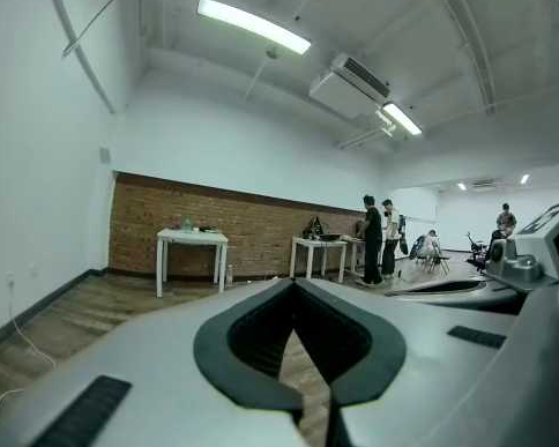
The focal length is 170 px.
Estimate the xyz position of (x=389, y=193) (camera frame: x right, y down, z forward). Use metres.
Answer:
(2.918, -0.724, 4.063)

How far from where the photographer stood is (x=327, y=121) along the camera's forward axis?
3092mm

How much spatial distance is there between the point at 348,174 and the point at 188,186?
3176mm

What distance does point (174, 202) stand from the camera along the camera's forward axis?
229.9cm

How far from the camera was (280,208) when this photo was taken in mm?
3047

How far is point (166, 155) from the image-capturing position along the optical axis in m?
2.07

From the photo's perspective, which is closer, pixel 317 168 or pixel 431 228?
pixel 317 168

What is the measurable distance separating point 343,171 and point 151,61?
4.10 metres

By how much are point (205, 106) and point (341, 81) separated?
2.02 m

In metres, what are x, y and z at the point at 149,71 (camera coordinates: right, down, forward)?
(-2.072, -2.229, 1.713)

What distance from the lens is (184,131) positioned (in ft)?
6.99

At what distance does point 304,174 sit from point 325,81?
5.422 feet

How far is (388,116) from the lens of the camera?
232.4 cm

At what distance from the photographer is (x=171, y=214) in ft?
7.51

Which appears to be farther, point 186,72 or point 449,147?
point 449,147

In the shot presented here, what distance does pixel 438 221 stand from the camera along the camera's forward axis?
514.1 centimetres

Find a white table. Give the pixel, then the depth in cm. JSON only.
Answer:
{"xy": [192, 239], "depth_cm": 190.1}

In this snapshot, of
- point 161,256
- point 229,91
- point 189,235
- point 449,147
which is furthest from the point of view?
point 449,147
